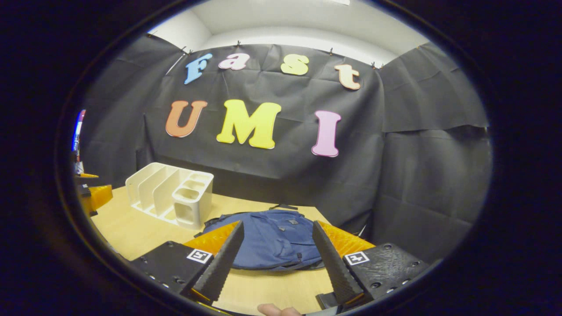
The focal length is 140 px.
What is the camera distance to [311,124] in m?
0.775

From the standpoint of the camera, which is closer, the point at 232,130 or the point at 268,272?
the point at 268,272

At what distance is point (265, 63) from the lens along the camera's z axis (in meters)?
0.727

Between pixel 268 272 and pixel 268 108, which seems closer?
pixel 268 272

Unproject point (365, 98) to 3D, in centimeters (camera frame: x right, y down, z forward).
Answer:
(57.0, -54.7, 71.3)

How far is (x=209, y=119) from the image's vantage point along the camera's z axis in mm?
756

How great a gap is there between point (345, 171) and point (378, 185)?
0.243 m

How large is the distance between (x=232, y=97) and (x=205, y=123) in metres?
0.249

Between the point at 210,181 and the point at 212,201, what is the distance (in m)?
0.249

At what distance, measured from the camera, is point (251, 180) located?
0.811m

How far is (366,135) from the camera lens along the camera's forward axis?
74.9cm

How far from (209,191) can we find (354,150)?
82.1 cm

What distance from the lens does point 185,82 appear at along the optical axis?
69.3 centimetres

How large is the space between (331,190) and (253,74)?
990 mm

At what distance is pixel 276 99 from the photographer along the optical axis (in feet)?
2.522

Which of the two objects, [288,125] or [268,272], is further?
[288,125]

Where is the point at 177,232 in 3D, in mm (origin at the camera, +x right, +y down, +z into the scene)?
(-361, 248, 369)

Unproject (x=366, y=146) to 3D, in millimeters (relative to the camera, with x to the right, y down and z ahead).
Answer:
(537, -174, 757)

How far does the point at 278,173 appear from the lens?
805 mm

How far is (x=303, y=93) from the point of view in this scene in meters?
0.768

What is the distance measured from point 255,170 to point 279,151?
18.2cm
